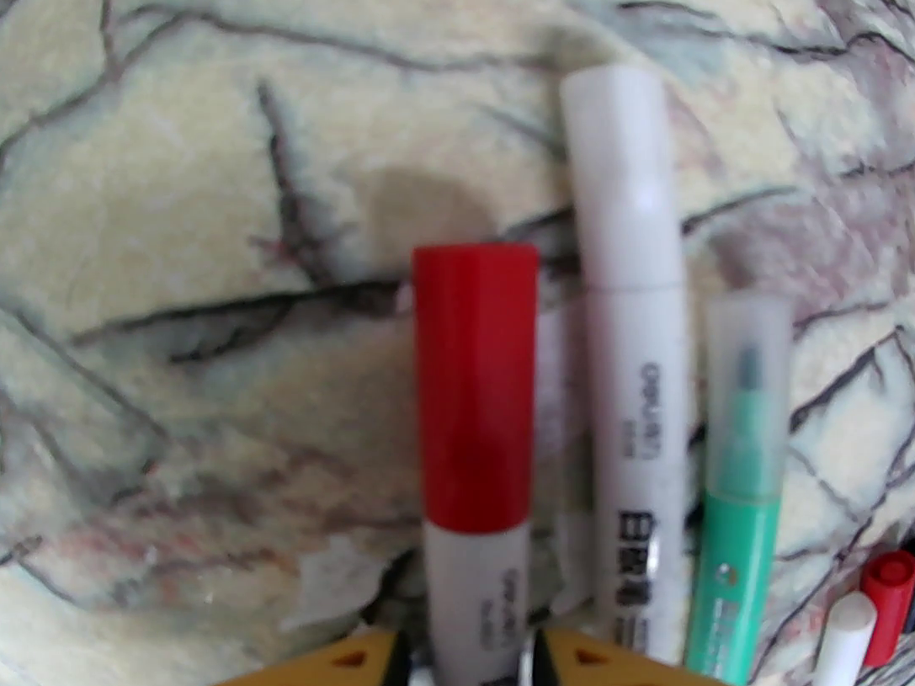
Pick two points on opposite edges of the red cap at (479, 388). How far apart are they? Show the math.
Physical size ≈ 1.4 cm
Edges: (418, 388), (534, 388)
Apparent size = 534 − 418 = 116 px
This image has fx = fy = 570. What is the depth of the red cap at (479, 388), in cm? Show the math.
Distance = focal length × physical size ÷ apparent size = 570 × 1.4 ÷ 116 = 6.9 cm
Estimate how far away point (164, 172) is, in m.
0.068
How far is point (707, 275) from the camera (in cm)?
8.9
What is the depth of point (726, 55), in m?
0.082
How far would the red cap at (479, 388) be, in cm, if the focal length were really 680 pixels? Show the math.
Distance = focal length × physical size ÷ apparent size = 680 × 1.4 ÷ 116 = 8.2 cm
